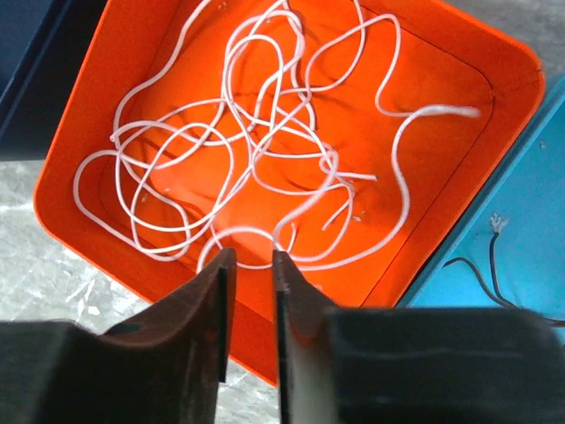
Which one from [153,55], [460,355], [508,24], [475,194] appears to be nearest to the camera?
[460,355]

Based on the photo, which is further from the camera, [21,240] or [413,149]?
[21,240]

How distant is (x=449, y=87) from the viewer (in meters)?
0.204

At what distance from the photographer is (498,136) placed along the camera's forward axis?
17.1cm

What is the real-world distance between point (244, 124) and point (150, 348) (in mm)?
178

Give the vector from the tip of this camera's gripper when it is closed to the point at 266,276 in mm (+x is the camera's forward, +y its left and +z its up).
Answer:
(89, -1, -22)

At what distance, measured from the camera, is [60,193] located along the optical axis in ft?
0.683

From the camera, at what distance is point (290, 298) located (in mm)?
94

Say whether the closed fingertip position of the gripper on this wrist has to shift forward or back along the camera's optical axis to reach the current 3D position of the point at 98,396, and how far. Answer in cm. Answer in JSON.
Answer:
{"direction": "back", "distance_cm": 10.4}

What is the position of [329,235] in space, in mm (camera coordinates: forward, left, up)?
(228, -28, -14)

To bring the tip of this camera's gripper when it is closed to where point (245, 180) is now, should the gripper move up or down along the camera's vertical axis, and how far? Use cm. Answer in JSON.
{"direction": "up", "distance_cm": 3.6}

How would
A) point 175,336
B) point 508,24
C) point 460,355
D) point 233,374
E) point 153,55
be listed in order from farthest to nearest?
point 233,374, point 153,55, point 508,24, point 175,336, point 460,355

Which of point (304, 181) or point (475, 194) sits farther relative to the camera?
point (304, 181)

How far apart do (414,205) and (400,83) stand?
6.7 centimetres

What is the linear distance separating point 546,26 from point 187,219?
219 mm

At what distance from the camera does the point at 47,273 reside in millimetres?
270

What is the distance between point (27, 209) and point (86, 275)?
0.207ft

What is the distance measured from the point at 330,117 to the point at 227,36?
7.5cm

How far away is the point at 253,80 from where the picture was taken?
0.719ft

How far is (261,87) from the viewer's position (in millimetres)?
217

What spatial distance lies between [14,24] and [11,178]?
0.337 ft

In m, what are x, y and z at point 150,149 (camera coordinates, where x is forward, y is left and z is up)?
(0.235, 0.082, 0.039)

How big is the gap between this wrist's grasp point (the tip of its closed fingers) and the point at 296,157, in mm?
90

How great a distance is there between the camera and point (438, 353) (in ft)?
0.105

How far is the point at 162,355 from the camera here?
0.198 ft

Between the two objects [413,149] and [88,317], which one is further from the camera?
[88,317]

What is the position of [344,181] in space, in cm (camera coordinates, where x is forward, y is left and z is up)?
(21.8, -3.5, 1.7)
